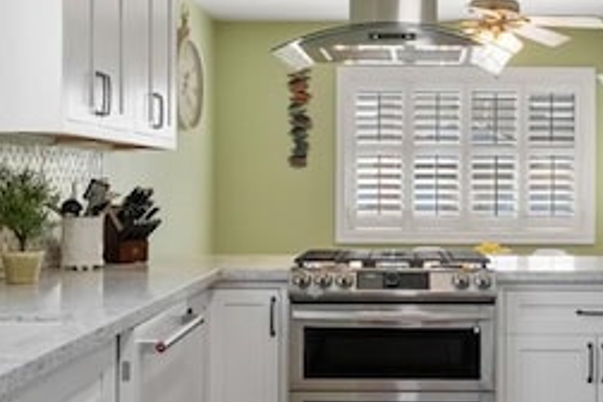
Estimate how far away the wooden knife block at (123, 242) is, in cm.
350.8
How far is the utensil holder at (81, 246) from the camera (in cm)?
318.5
